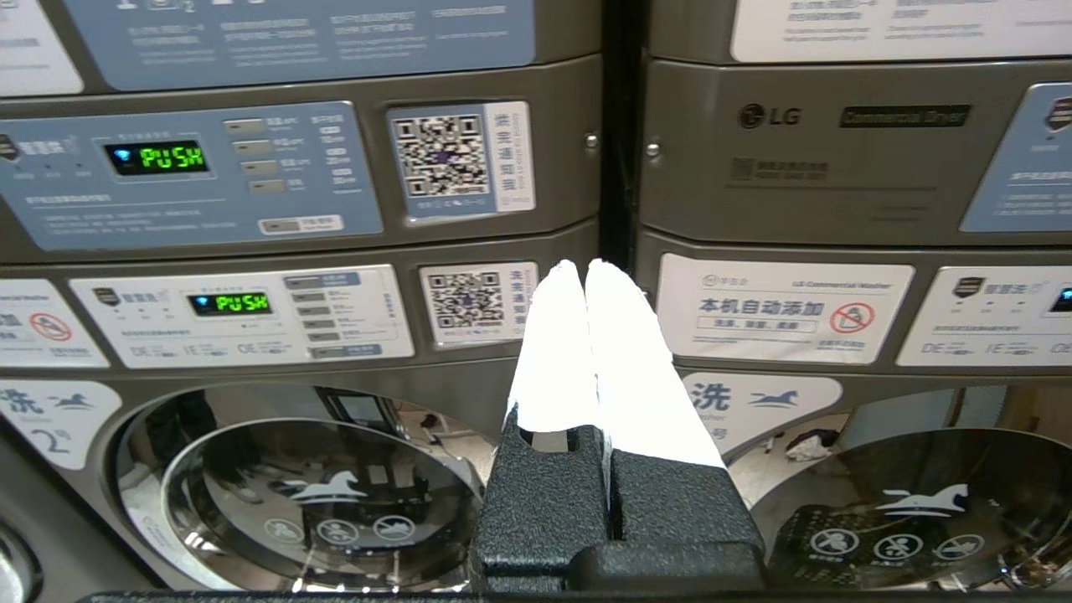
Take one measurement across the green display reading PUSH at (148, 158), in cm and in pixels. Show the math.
True size ≈ 6.9 cm
Edges: (109, 161), (203, 155)
Apparent size = sqrt((203 - 109)^2 + (161 - 155)^2) = 94 px
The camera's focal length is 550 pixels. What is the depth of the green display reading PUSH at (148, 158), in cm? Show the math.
Distance = focal length * true size / apparent size = 550 * 6.9 / 94 = 40.4 cm
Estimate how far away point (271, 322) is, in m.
0.497
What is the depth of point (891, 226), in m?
0.409
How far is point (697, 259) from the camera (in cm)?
44.5
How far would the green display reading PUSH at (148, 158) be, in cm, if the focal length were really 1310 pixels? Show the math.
Distance = focal length * true size / apparent size = 1310 * 6.9 / 94 = 96.2 cm
